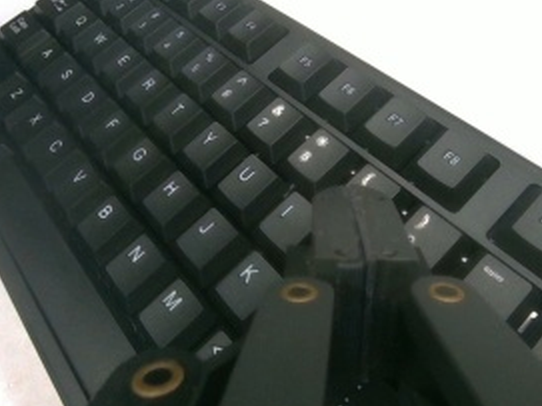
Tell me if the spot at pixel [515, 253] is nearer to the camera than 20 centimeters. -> Yes.
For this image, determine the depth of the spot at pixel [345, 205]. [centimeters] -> 9.0 centimeters.
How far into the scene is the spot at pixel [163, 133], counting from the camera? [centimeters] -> 14.3 centimeters.
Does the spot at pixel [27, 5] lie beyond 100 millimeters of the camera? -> Yes.
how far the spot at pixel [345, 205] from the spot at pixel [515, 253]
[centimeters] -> 4.4 centimeters.
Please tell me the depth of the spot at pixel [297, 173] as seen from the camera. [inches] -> 4.8 inches.
